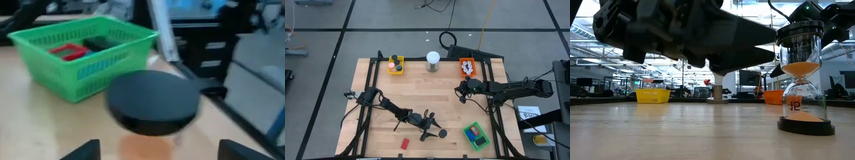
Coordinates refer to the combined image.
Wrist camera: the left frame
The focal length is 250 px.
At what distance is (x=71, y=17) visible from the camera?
535 mm

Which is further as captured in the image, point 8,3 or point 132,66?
point 8,3

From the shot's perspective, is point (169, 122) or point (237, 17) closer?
point (169, 122)

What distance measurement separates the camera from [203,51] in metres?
0.539

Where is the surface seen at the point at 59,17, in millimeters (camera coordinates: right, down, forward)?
(-163, -120, 492)

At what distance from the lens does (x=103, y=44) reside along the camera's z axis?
0.354 metres

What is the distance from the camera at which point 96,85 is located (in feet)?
0.932

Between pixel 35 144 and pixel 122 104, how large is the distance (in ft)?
0.473

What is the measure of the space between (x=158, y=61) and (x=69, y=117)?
0.188 meters

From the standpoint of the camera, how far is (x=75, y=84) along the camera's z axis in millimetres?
256

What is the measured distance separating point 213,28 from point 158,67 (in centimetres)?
21.5

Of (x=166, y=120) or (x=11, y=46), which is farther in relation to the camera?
(x=11, y=46)

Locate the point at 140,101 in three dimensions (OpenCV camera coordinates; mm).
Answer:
(-1, 10, 109)

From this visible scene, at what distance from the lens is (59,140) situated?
8.67 inches

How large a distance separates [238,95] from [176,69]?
1.346 metres

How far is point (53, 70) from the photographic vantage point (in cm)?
25.7

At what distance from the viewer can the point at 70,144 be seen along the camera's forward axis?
0.216 m

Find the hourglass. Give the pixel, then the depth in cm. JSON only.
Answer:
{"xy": [148, 152], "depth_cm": 12.0}
